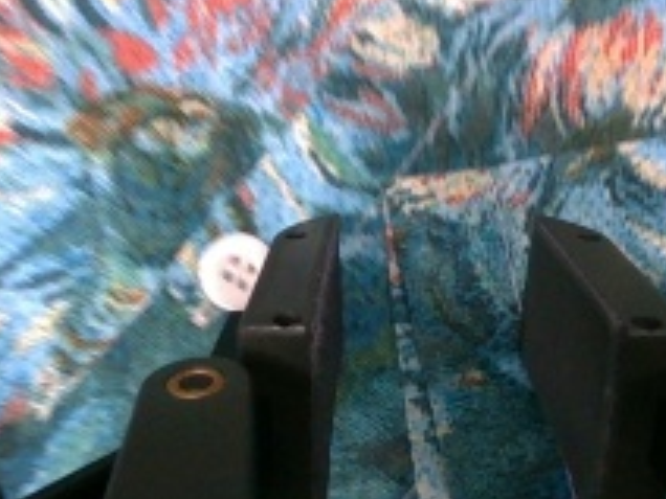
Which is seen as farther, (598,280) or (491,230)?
(491,230)

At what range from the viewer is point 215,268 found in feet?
0.38

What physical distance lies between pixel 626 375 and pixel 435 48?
72 mm

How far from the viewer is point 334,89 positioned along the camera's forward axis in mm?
120

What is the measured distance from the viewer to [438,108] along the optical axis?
0.12 m

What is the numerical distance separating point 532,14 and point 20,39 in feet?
0.30

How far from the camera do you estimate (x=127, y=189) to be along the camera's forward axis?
118mm

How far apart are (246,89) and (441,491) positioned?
76mm

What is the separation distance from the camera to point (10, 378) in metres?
0.12

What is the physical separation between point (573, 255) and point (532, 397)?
0.118ft

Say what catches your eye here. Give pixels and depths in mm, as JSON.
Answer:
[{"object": "white button", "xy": [230, 274], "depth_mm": 114}]

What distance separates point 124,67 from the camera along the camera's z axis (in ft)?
0.41

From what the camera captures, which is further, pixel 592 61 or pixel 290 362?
pixel 592 61

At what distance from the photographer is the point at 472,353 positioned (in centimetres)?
11.0

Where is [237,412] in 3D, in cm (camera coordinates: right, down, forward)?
(-0.9, 1.5, 6.5)

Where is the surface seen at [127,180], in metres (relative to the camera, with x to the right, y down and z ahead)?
(-0.035, -0.012, 0.118)

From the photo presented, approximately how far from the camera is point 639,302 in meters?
0.07
